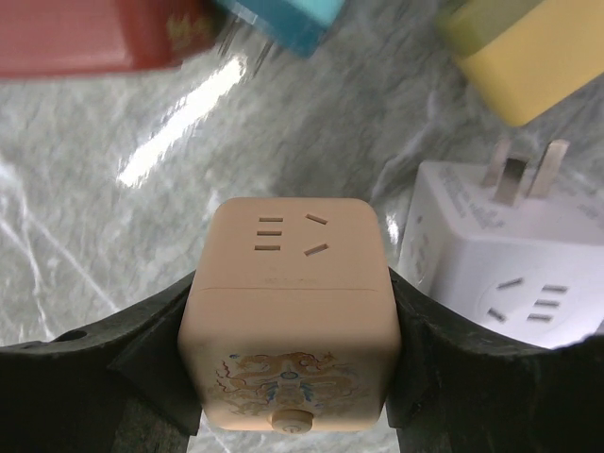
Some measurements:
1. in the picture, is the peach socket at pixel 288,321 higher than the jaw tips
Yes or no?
No.
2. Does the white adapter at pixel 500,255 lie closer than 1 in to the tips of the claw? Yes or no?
No.
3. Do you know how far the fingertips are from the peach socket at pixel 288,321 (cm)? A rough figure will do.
That's about 6 cm.
